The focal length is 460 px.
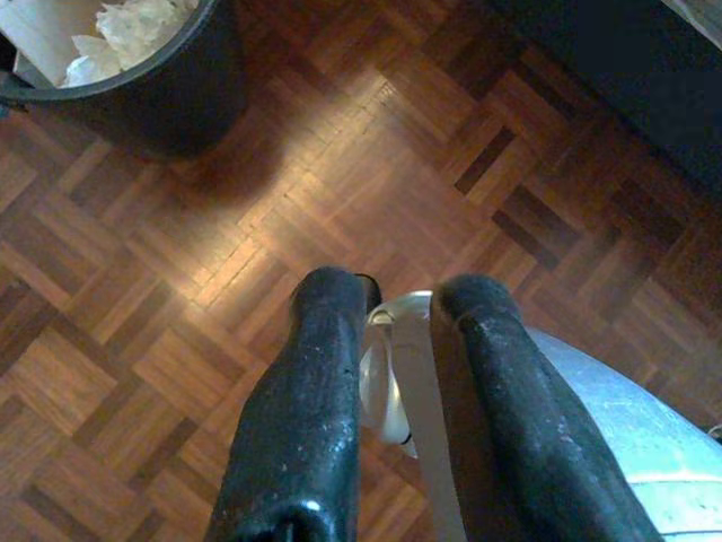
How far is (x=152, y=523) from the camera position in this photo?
2.043 ft

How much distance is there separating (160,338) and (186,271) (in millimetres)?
99

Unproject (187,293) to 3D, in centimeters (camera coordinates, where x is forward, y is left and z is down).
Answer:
(63.8, 24.4, 3.0)

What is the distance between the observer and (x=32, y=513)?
61.3 centimetres

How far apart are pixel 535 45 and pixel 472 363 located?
75.7 cm

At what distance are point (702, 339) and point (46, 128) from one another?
1.019 metres

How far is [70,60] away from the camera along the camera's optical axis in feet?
1.549

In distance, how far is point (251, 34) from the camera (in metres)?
0.658

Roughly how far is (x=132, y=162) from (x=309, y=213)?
0.258 meters

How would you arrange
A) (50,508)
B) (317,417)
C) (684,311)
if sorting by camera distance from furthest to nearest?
1. (684,311)
2. (50,508)
3. (317,417)

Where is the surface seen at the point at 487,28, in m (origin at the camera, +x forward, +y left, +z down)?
(0.686, -0.193, -0.369)

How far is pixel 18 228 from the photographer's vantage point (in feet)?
2.059

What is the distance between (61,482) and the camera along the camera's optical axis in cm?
61.6

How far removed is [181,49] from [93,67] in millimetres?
172

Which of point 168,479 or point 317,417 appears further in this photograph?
point 168,479

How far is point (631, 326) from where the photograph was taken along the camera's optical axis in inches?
27.13

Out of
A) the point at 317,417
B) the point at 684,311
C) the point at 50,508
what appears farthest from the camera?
the point at 684,311

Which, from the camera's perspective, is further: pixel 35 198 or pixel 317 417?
pixel 35 198

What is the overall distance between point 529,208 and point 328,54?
0.375 m

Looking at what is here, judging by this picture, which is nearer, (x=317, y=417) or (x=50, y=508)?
(x=317, y=417)

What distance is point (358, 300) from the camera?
0.088 meters

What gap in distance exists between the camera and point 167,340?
24.87 inches

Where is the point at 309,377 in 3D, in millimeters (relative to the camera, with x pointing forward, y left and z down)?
(63, 7, 15)
